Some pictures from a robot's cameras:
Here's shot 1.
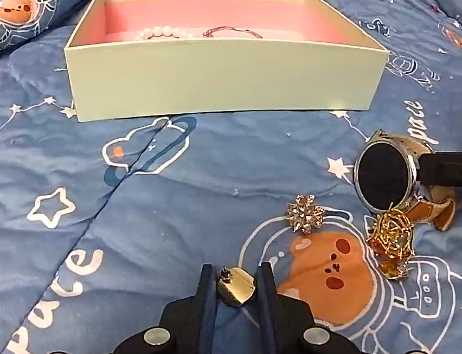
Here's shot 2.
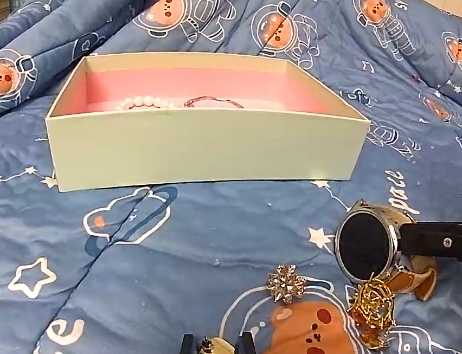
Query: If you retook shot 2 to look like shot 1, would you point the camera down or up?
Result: Down
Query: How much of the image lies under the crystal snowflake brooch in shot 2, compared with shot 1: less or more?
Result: Less
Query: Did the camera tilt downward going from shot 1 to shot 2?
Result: No
